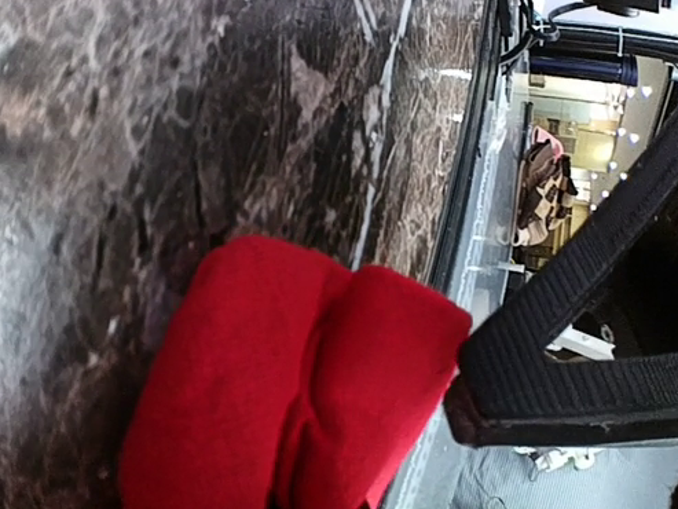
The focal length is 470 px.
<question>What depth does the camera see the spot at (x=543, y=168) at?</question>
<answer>63.7 cm</answer>
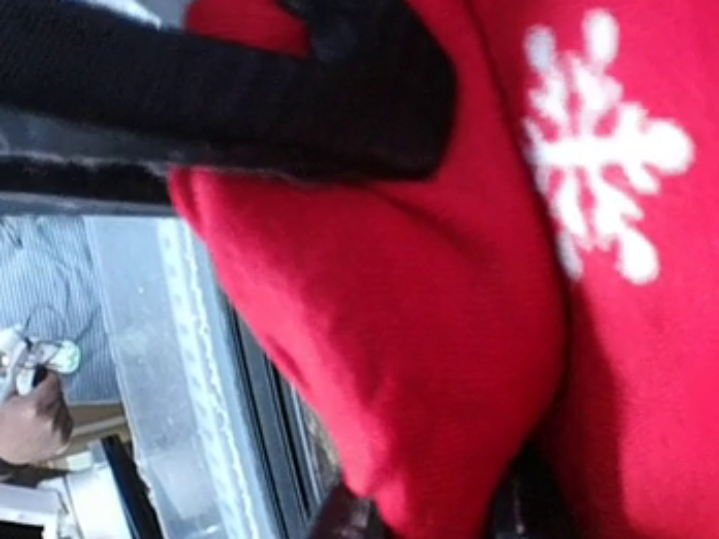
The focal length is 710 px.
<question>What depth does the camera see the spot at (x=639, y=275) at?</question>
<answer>6.2 cm</answer>
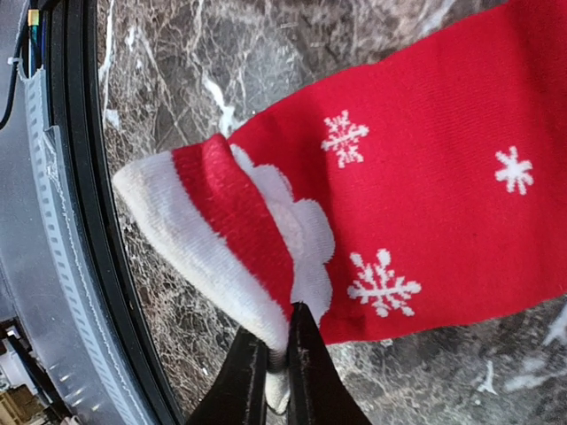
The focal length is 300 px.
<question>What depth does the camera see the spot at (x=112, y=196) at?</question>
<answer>15.1 cm</answer>
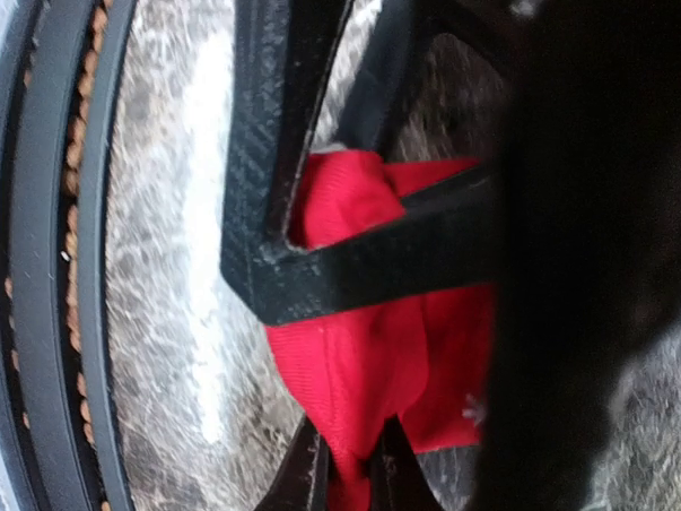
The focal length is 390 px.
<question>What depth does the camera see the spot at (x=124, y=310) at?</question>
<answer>9.2 cm</answer>
